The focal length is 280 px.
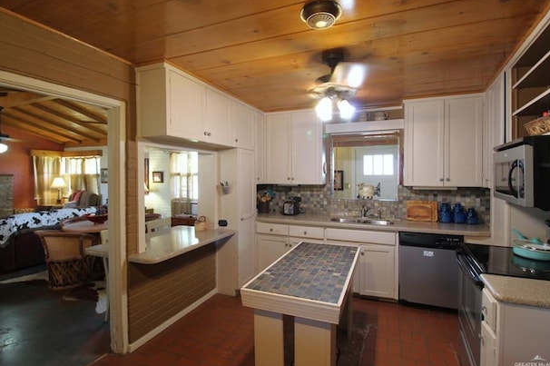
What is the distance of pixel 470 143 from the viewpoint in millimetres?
2964

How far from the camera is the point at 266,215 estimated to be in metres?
3.81

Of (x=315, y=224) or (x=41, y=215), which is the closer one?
(x=315, y=224)

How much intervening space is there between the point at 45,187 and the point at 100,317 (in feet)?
21.8

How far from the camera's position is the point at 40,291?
11.4 feet

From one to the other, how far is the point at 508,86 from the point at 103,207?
701 cm

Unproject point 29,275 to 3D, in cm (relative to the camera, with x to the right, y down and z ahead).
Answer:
(-355, 134, 400)

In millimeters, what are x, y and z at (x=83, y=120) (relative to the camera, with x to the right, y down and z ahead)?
(-3936, -1284, 5679)

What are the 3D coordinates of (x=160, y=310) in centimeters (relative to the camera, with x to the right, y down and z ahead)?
(-107, 119, 258)

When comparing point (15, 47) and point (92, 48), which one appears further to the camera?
point (92, 48)

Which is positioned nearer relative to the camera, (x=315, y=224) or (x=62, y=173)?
(x=315, y=224)

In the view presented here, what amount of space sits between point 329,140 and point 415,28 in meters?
2.11

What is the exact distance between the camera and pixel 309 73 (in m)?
2.41

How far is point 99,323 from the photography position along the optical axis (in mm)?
2691

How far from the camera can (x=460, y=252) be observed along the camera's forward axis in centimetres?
217

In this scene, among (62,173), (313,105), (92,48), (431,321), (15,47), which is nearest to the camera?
(15,47)

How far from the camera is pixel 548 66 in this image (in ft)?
5.51

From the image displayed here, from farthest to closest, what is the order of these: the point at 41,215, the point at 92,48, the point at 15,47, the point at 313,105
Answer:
the point at 41,215 → the point at 313,105 → the point at 92,48 → the point at 15,47

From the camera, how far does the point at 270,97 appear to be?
3189 millimetres

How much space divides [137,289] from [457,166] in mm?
3416

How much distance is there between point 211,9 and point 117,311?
7.51ft

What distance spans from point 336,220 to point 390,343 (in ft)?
4.74

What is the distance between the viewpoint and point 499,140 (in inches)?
91.9
